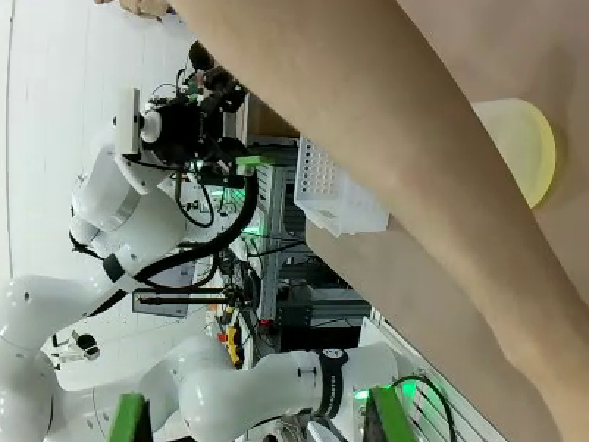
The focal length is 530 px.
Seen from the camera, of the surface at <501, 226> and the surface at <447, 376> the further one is the surface at <447, 376>.
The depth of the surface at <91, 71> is 3.957 m.
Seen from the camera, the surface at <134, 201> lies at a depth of 0.675 m.
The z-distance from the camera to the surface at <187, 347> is 0.900 m.
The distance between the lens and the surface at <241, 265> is 2.154 m.
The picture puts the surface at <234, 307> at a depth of 2.268 m.
